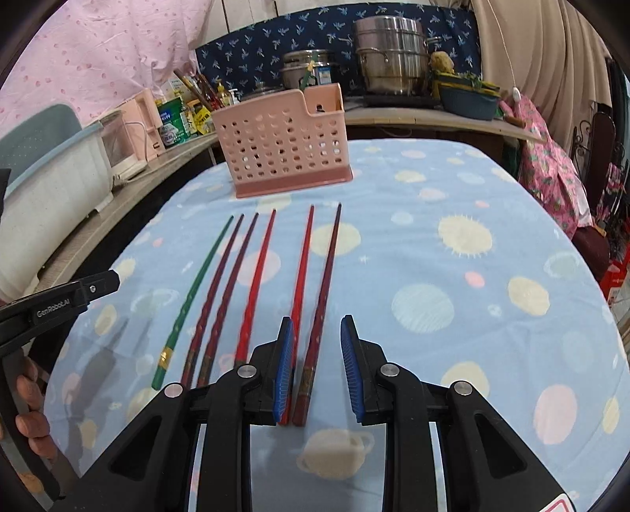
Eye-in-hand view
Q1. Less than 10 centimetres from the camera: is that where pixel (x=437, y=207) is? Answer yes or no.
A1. No.

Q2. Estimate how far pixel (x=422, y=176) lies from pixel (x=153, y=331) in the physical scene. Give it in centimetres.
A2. Pixel (x=153, y=331) and pixel (x=422, y=176) sit about 39.6 centimetres from each other.

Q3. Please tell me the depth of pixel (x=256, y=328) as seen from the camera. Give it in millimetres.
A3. In this image, the depth of pixel (x=256, y=328) is roughly 184 millimetres.

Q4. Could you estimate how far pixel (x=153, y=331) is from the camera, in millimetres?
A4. The estimated depth of pixel (x=153, y=331) from the camera is 195 millimetres.

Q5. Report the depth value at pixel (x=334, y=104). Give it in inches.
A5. Pixel (x=334, y=104) appears at a camera distance of 12.3 inches.

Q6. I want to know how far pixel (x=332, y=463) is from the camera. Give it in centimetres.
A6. The distance between the lens and pixel (x=332, y=463) is 10.4 centimetres.

